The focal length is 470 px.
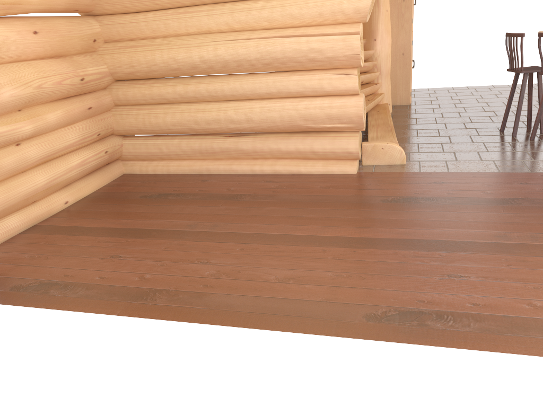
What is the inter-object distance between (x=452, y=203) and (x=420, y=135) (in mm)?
2628

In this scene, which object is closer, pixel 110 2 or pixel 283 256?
pixel 283 256

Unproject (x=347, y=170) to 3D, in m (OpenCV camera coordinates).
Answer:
(0.88, -0.38, 5.44)

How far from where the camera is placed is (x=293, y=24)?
5.16m

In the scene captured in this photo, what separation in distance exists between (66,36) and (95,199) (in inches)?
71.5

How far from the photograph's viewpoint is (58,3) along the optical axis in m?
5.07

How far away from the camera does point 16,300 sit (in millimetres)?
3400

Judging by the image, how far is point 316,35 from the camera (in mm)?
5045

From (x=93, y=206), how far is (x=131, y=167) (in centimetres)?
120

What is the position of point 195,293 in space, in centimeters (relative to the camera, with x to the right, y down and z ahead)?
(-53, 63, 329)

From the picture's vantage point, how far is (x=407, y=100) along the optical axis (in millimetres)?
8996

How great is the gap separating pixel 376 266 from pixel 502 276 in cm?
84

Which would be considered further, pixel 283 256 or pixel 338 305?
pixel 283 256

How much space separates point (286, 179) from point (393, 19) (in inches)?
190

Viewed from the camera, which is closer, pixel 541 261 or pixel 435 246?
pixel 541 261

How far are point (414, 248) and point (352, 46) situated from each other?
93.7 inches

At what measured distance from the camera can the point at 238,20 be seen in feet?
17.3

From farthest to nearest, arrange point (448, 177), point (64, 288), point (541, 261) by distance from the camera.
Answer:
1. point (448, 177)
2. point (64, 288)
3. point (541, 261)

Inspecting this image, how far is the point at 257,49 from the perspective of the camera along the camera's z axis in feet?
16.9

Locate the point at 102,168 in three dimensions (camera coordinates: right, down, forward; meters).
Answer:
(-2.14, -0.44, 5.95)

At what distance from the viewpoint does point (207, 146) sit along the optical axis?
5843 millimetres

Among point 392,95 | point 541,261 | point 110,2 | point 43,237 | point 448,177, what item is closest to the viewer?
point 541,261

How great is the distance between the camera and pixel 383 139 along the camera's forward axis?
6016 mm
